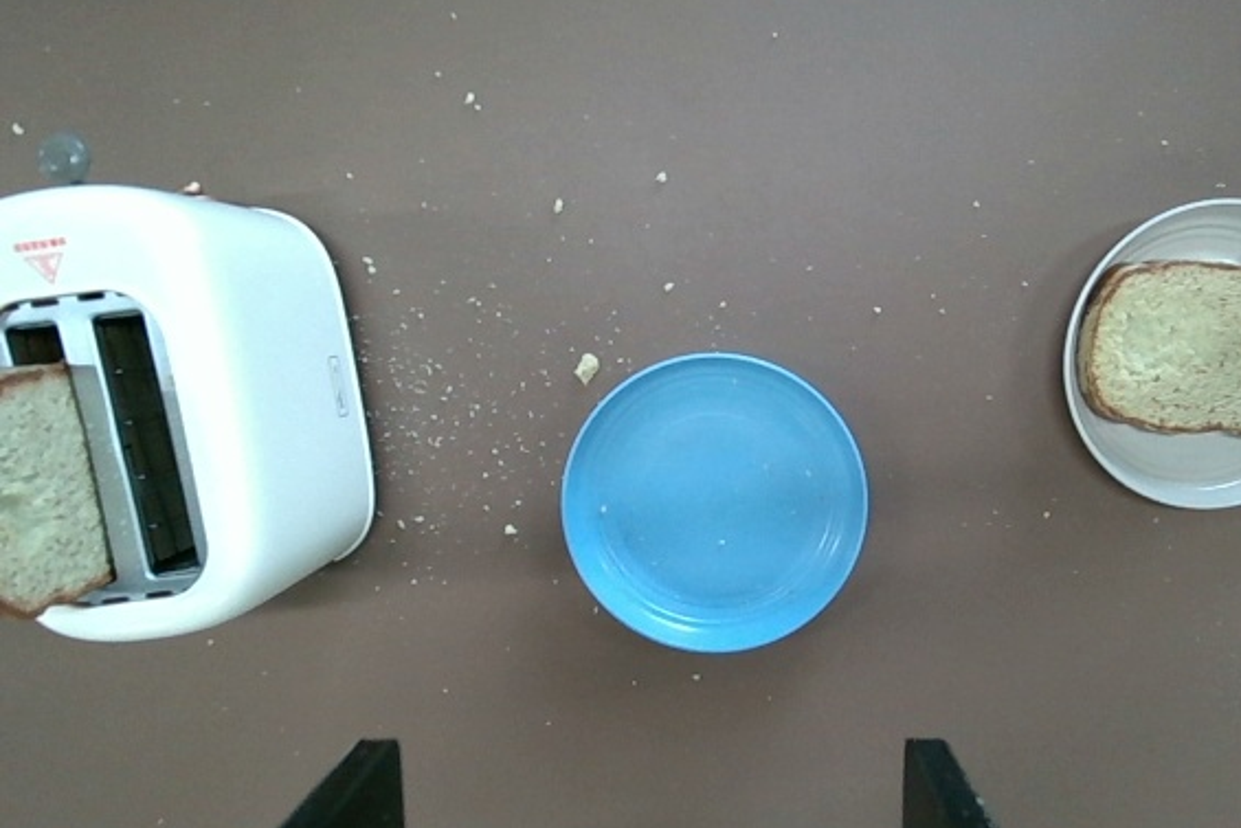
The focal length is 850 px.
Between the blue plate at x=714, y=493 and the slice, the tinier object in reality is the slice.
Carrying the slice to the blue plate at x=714, y=493 means a horizontal move to the left in the frame.
The horizontal direction the slice must move in the image to reach the white toaster is left.
Vertical direction in the photo, the slice to the blue plate at x=714, y=493: down.
Along the image's vertical axis, the white toaster is displaced from the blue plate at x=714, y=493 in this direction: up.
